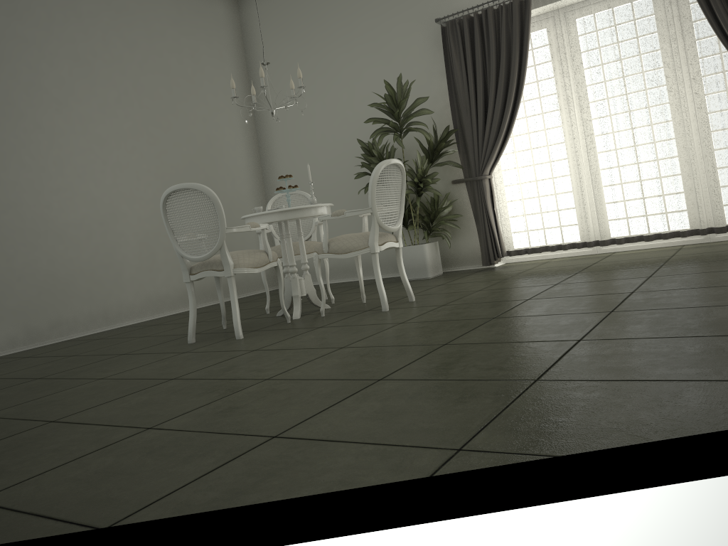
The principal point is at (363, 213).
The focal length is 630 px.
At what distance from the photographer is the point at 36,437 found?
2.33m

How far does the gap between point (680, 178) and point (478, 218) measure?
74.9 inches

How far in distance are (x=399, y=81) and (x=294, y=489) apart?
5238mm

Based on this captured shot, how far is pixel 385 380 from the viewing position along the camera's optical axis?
2.39 m

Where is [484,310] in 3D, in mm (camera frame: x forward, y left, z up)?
(3751, -720, -578)

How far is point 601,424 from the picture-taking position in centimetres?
160

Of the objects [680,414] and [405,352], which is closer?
[680,414]

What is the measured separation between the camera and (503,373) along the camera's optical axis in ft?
7.33

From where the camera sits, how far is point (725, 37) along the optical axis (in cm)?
518

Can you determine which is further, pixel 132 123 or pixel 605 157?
pixel 132 123

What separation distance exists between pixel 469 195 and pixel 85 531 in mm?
5316

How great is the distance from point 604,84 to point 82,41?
5127 millimetres

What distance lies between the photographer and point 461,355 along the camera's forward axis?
103 inches

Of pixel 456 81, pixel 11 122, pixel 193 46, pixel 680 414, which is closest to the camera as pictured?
pixel 680 414

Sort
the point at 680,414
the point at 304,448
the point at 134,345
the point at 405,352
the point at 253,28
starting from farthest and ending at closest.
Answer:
the point at 253,28, the point at 134,345, the point at 405,352, the point at 304,448, the point at 680,414

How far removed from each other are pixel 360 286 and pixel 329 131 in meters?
3.08

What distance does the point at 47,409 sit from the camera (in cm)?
281

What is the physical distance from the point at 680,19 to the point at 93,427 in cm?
555

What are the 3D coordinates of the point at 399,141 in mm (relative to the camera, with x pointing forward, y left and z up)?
(6106, -349, 699)

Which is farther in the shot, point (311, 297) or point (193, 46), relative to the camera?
point (193, 46)

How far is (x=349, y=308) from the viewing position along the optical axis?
16.0 ft

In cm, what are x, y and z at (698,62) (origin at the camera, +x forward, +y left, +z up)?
(541, -288, 130)

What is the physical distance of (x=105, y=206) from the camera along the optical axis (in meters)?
6.26
